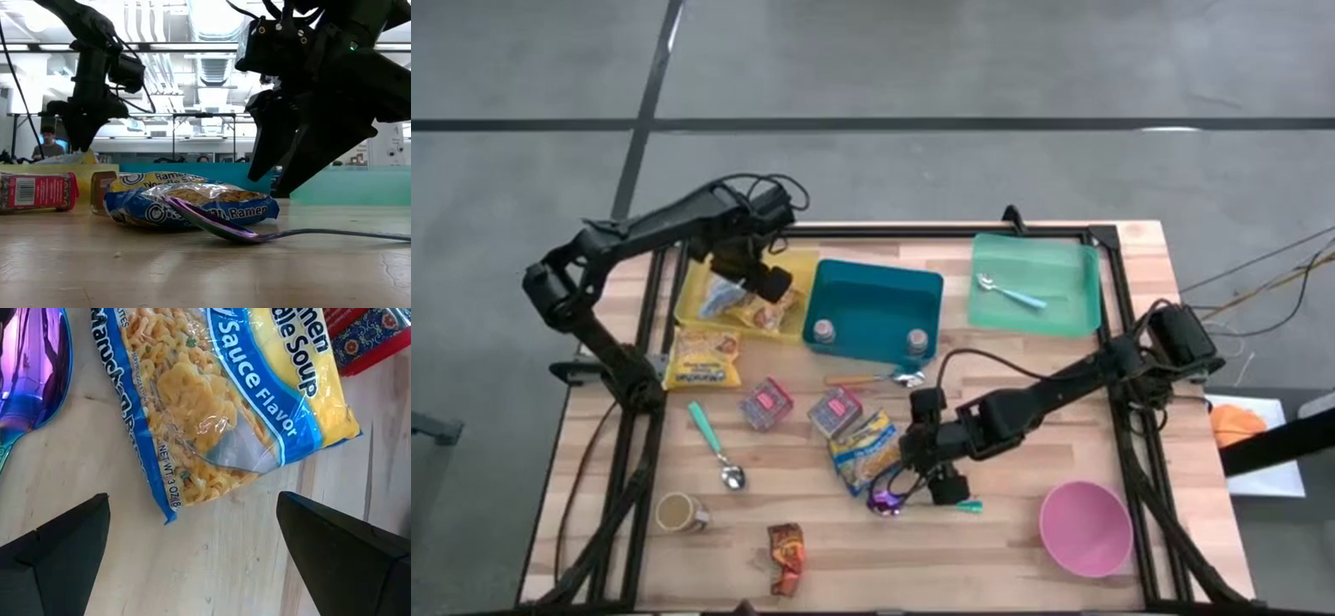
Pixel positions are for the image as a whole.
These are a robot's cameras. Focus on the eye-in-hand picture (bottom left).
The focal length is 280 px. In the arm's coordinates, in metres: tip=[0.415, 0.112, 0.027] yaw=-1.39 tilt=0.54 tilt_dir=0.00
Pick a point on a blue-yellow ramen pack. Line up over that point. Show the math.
Blue-yellow ramen pack: at (219, 402)
Where the gripper would land: (197, 508)
Offset right in the picture ≈ 0.008 m
Offset up in the picture ≈ 0.044 m
Picture right, in the arm's axes = (cos(yaw), sin(yaw)) = (cos(-1.39), sin(-1.39)) = (0.180, -0.984)
Picture up, in the arm's axes = (-sin(yaw), cos(yaw)) = (0.984, 0.180)
Move = offset right × picture right + offset up × picture up = 0.008 × (0.180, -0.984) + 0.044 × (0.984, 0.180) = (0.045, 0.000) m
Goal = tip + move = (0.415, 0.112) + (0.045, 0.000) = (0.460, 0.112) m
Distance to move = √(0.045² + 0.000²) = 0.045 m
Lined up before moving (within 0.02 m)? 0.045 ≥ 0.02, so no
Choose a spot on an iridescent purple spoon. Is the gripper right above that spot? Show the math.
Iridescent purple spoon: at (18, 385)
Where the gripper would land: (197, 508)
Offset right in the picture ≈ -0.076 m
Offset up in the picture ≈ 0.052 m
Picture right, in the arm's axes = (cos(yaw), sin(yaw)) = (cos(-1.39), sin(-1.39)) = (0.180, -0.984)
Picture up, in the arm's axes = (-sin(yaw), cos(yaw)) = (0.984, 0.180)
Move = offset right × picture right + offset up × picture up = -0.076 × (0.180, -0.984) + 0.052 × (0.984, 0.180) = (0.037, 0.084) m
Goal = tip + move = (0.415, 0.112) + (0.037, 0.084) = (0.452, 0.196) m
Distance to move = √(0.037² + 0.084²) = 0.092 m
Lined up (within 0.02 m)? 0.092 ≥ 0.02, so no
